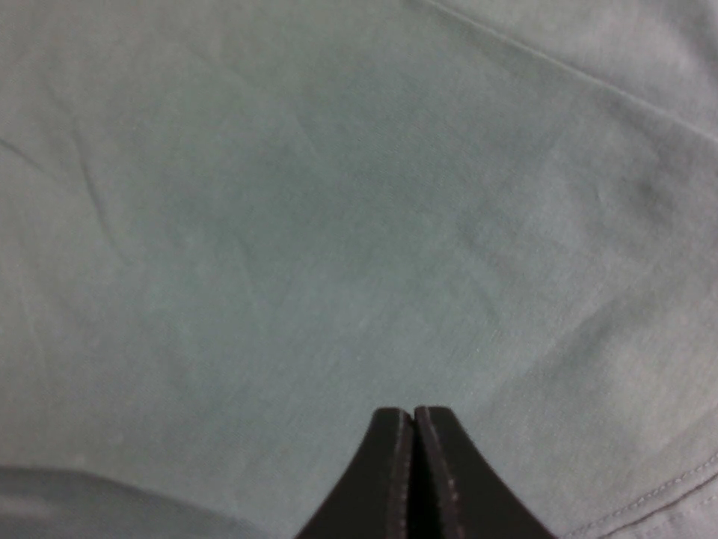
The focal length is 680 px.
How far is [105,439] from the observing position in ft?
0.625

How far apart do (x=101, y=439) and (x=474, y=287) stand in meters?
0.111

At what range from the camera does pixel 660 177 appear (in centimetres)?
18.5

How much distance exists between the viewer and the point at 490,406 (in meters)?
0.181

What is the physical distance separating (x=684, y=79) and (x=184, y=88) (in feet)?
0.467

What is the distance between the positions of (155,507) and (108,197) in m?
0.088

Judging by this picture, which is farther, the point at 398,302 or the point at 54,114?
the point at 54,114

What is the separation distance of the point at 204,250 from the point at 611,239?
0.113 m

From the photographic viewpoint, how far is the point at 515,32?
194 mm

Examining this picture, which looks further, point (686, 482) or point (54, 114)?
point (54, 114)

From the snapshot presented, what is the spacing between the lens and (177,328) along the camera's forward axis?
19.2 centimetres

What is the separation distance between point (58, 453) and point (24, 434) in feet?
0.038

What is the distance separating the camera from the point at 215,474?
0.186 meters

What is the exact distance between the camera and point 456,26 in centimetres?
19.6

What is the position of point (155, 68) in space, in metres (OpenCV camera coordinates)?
(-0.059, -0.059, 0.204)

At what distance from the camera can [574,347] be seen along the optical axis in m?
0.181

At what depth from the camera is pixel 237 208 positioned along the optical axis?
0.638 feet

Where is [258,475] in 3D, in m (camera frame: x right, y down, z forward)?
(-0.027, 0.056, 0.184)

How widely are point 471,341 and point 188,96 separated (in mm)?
108

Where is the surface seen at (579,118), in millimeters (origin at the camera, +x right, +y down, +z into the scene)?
(62, -42, 189)

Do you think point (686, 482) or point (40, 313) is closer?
point (686, 482)
